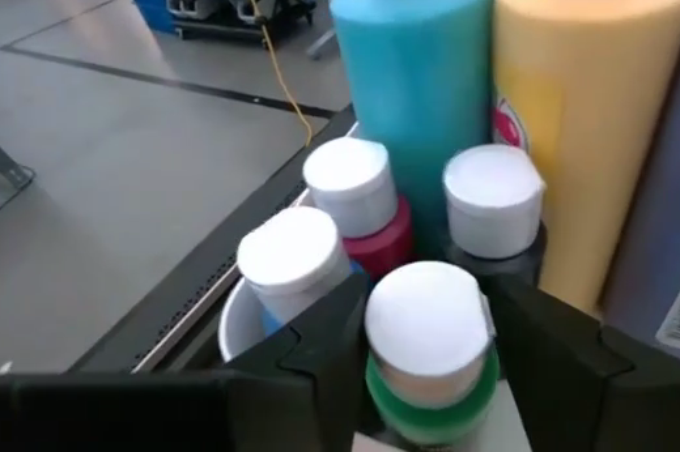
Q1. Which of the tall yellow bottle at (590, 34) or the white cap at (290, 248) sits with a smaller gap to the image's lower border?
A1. the white cap

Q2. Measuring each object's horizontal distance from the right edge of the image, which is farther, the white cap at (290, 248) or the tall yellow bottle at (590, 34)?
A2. the white cap

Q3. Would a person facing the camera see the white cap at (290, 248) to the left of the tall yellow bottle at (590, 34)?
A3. no

